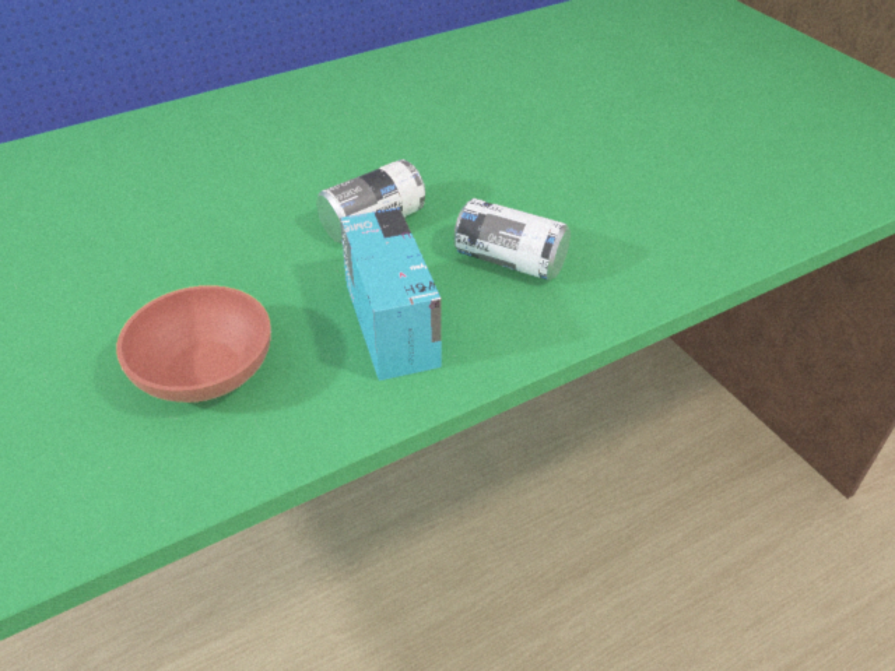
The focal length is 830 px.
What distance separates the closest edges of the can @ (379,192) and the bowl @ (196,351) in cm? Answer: 15.8 centimeters
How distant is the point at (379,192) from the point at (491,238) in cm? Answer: 15.2 centimeters
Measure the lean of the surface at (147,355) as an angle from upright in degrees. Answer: 49°
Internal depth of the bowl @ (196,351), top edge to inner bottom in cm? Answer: 4.5 centimeters
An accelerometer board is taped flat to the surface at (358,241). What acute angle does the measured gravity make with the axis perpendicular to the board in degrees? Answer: 1°
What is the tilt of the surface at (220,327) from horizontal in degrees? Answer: 35°
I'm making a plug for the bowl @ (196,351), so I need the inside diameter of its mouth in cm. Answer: 13.9 centimeters
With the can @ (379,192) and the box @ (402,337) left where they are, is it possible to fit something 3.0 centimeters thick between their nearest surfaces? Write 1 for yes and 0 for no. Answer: 1
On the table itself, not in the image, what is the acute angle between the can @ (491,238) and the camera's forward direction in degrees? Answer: 65°
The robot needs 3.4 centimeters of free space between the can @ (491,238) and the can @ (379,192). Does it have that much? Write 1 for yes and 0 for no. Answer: 1
